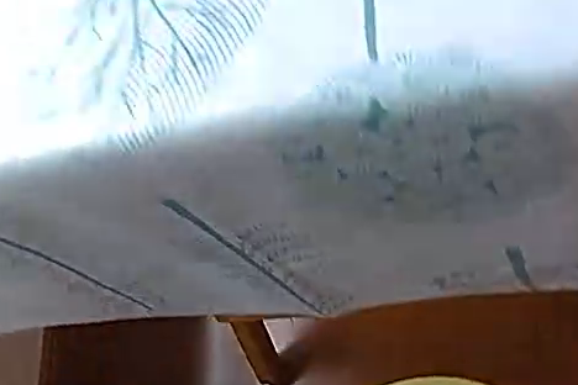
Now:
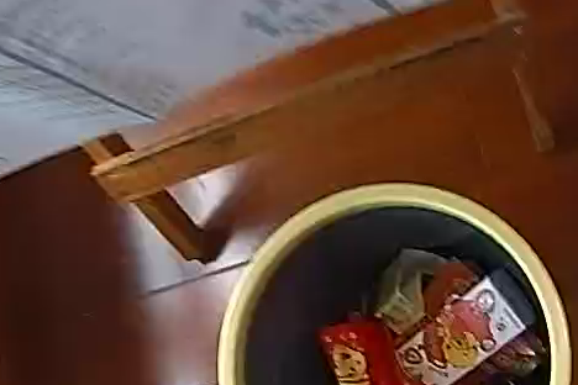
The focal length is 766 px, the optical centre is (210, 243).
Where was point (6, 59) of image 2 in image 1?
[246, 263]
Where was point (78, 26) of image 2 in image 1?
[317, 265]
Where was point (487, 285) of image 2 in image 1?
out of view
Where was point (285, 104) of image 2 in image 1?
hidden
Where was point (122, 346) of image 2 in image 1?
out of view
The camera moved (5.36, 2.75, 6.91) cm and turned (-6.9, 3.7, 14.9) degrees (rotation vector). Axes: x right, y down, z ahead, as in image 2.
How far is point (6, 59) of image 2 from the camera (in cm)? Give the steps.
Same point in image 1: (246, 263)
Lens distortion: too large to triangulate
Depth by eye ≈ 21.3 cm
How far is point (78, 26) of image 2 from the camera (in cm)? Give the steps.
Same point in image 1: (317, 265)
Lens distortion: too large to triangulate
Depth by eye ≈ 20.4 cm
